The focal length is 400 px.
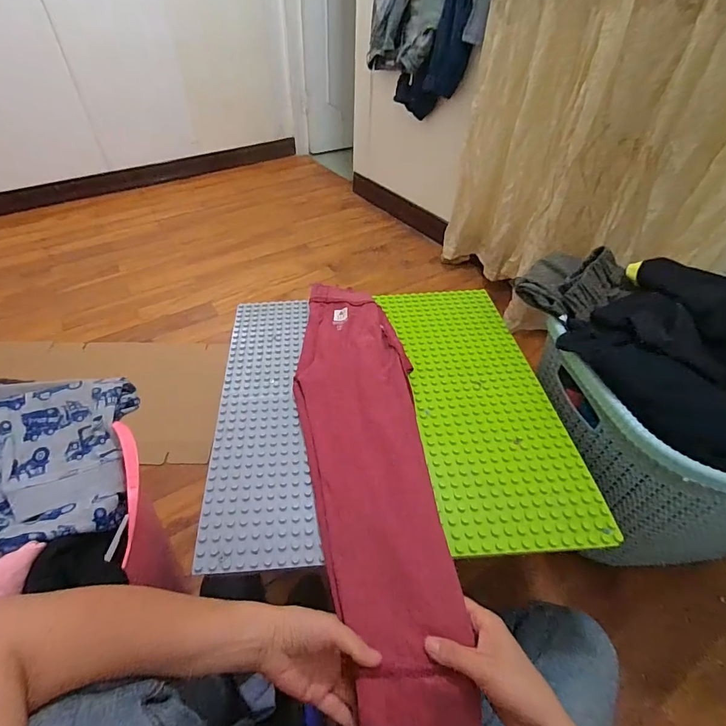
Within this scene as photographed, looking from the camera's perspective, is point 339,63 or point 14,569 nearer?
point 14,569

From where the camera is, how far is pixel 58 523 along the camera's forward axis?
0.41m

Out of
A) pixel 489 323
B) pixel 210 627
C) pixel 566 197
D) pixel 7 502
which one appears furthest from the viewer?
pixel 566 197

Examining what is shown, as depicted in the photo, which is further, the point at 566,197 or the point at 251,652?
the point at 566,197

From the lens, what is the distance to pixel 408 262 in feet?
4.78

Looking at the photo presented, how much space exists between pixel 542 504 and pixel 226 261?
1307 mm

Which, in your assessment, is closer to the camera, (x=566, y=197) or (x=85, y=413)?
(x=85, y=413)

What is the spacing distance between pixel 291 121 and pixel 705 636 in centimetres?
235.6

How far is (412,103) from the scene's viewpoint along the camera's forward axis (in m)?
1.35

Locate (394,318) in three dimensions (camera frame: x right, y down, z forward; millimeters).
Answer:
(57, -86, 775)

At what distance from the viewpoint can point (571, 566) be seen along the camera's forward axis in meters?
0.79

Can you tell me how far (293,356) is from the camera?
0.70 metres

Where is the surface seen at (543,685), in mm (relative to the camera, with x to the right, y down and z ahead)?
(155, 282, 369)

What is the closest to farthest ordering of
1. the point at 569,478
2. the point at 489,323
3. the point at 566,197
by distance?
1. the point at 569,478
2. the point at 489,323
3. the point at 566,197

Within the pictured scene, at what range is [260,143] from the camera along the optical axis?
6.756 feet

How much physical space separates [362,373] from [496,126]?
3.026ft

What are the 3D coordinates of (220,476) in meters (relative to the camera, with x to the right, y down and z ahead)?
(-0.194, 0.153, 0.530)

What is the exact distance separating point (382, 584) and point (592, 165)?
0.99 metres

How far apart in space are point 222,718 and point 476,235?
133.9 cm

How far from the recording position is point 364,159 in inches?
68.42

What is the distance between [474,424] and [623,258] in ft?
2.08

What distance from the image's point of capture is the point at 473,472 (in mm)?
555

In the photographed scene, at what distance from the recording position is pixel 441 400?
63.9 centimetres
